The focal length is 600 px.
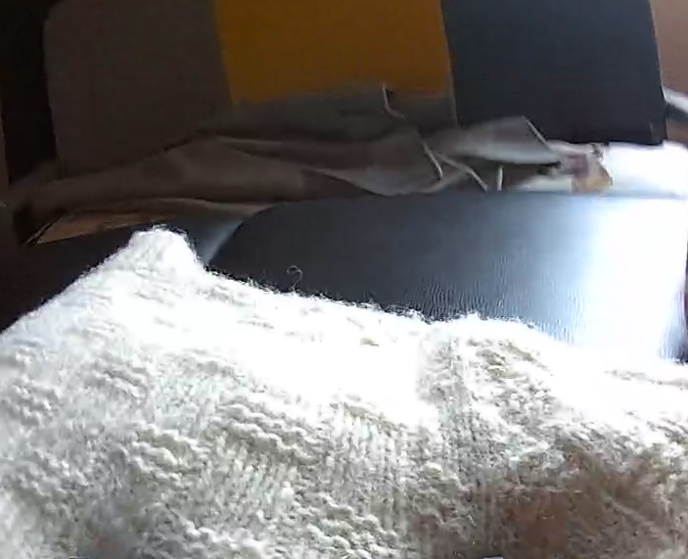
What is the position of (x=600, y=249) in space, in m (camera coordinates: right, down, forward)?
(0.189, -0.029, 0.418)

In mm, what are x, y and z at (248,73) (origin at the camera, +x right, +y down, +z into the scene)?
(-172, -397, 1093)

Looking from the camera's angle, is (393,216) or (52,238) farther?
(52,238)

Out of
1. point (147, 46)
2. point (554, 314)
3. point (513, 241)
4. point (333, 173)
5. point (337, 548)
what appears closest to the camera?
point (337, 548)

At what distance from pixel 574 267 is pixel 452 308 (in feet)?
0.337

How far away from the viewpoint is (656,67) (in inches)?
36.96

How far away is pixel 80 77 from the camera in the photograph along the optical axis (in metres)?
1.181

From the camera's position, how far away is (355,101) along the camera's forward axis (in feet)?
3.227

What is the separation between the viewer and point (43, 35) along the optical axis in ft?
3.946

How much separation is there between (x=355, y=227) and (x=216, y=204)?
1.338 ft

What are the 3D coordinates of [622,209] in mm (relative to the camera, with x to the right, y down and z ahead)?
(240, -69, 480)

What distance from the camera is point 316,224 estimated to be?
1.762 ft

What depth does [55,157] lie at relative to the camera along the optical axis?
127.6cm

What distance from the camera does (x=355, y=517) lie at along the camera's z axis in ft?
0.369

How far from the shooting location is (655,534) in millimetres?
102

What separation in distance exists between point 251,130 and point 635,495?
1009mm

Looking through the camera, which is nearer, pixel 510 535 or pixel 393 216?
pixel 510 535

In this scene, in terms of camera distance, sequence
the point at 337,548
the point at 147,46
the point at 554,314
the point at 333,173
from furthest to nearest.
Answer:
1. the point at 147,46
2. the point at 333,173
3. the point at 554,314
4. the point at 337,548

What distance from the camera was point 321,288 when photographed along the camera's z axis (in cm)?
42.5

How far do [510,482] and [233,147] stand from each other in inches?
37.31

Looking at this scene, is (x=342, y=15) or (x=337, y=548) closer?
(x=337, y=548)

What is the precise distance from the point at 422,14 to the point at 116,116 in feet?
2.114

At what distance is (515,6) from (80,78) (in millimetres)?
890
